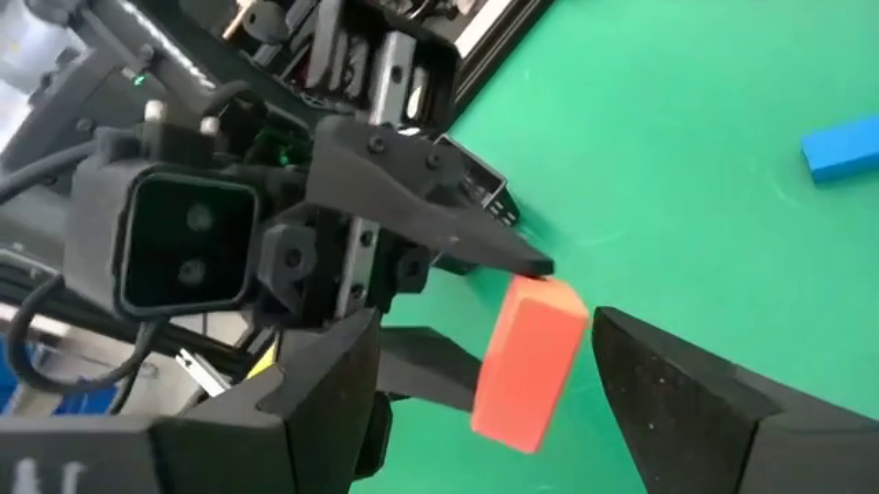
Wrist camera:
<question>How far from the camera would you say the blue bar block at (x=841, y=150) is?
Options: 108 millimeters | 167 millimeters | 258 millimeters | 70 millimeters</question>
<answer>258 millimeters</answer>
<question>Left or right of the gripper: the blue bar block at (x=841, y=150)?
Options: left | right</question>
<answer>right</answer>
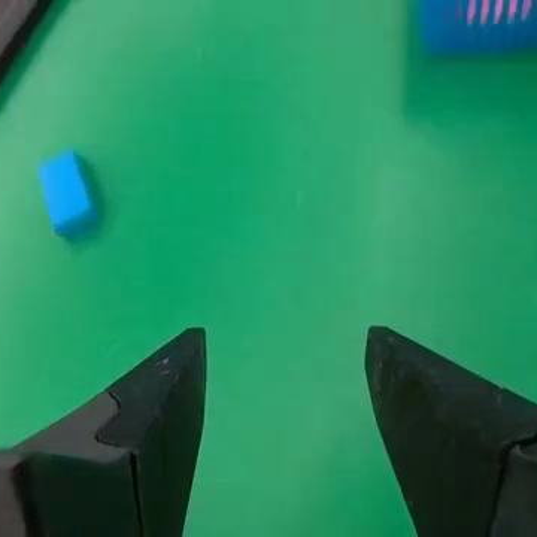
<question>How far from the camera would you say the blue bar block at (x=66, y=191) is?
Options: 335 millimeters | 858 millimeters | 536 millimeters</question>
<answer>335 millimeters</answer>
<question>Left or right of the gripper: the blue bar block at (x=66, y=191)?
Options: left | right</question>
<answer>left</answer>
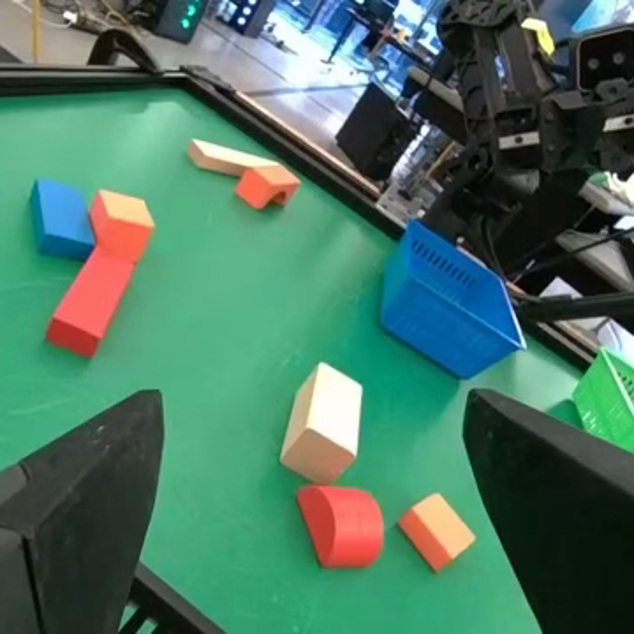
<question>How far from the camera would you say the salmon-pink block at (x=122, y=221) is?
Options: 713 millimeters | 1499 millimeters | 3150 millimeters | 339 millimeters</question>
<answer>339 millimeters</answer>
<question>Left or right of the gripper: the small red block at (x=340, y=511)?
Options: right | left</question>
<answer>right</answer>
